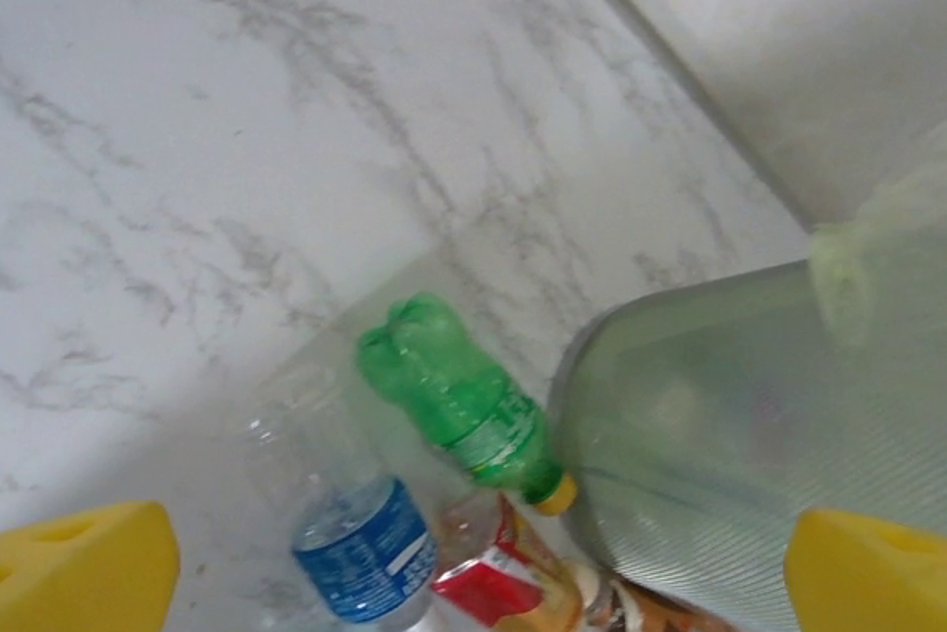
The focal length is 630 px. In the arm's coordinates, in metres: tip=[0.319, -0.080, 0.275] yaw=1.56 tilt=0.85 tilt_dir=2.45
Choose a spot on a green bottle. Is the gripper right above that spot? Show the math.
Green bottle: pixel (421, 361)
Going straight down, the gripper lands at: (180, 446)
Error right in the image ≈ 0.107 m
Error up in the image ≈ 0.045 m
Image right, in the arm's axes = (cos(yaw), sin(yaw)) = (cos(1.56), sin(1.56)) = (0.011, 1.000)
Image up, in the arm's axes = (-sin(yaw), cos(yaw)) = (-1.000, 0.011)
Move = error right × image right + error up × image up = 0.107 × (0.011, 1.000) + 0.045 × (-1.000, 0.011) = (-0.044, 0.107) m
Goal = tip + move = (0.319, -0.080) + (-0.044, 0.107) = (0.275, 0.027) m
Distance to move = √((-0.044)² + 0.107²) = 0.116 m
Lined up (within 0.02 m)? 0.116 ≥ 0.02, so no
